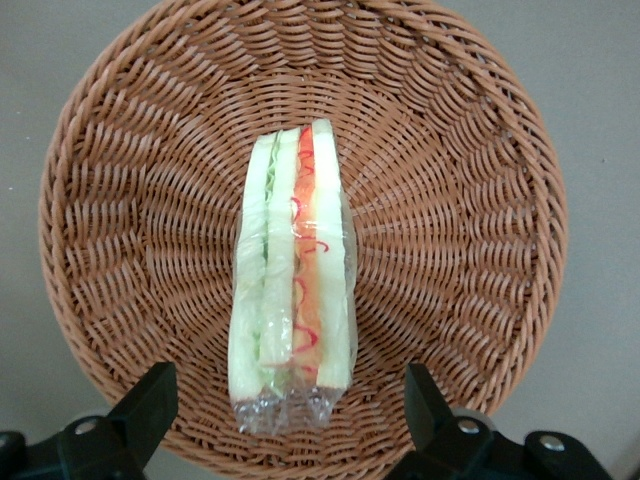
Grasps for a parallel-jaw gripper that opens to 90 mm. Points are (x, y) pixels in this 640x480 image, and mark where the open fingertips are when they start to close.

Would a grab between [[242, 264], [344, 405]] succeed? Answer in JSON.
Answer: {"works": false, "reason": "slips"}

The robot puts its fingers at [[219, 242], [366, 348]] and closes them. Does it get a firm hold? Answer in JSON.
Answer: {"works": false, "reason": "slips"}

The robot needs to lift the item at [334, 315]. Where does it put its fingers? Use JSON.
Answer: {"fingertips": [[210, 319], [381, 271]]}

